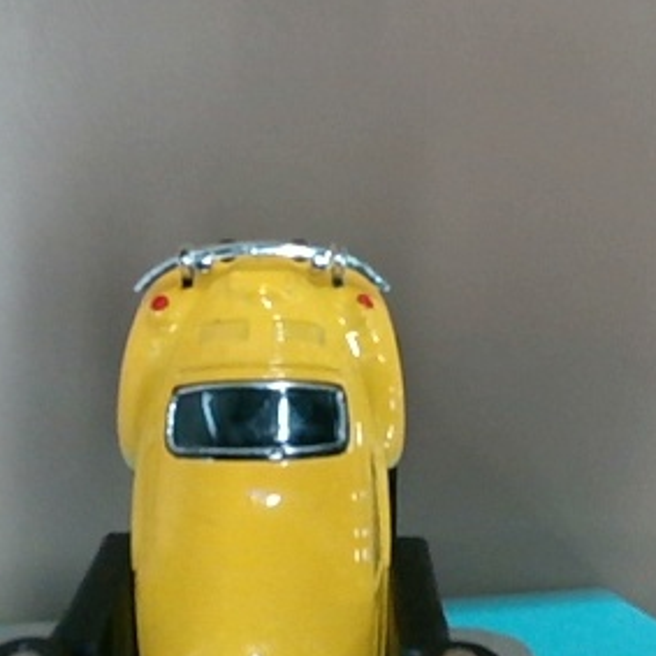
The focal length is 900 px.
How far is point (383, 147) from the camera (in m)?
0.316
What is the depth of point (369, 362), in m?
0.145
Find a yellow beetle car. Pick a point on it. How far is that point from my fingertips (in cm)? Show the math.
Where the fingertips would meet: at (263, 586), depth ~ 16.4 cm
Yellow beetle car: at (258, 397), depth ~ 13.4 cm
Ahead = object depth - fingertip depth = 13.4 - 16.4 = -3.0 cm
Right of the fingertips ~ 0.1 cm
Down from the fingertips ~ -4.0 cm
Straight-line distance = sqrt(ahead**2 + right**2 + down**2) = sqrt((-3.0)**2 + 0.1**2 + (-4.0)**2) = 5.0 cm
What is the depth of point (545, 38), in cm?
33.0
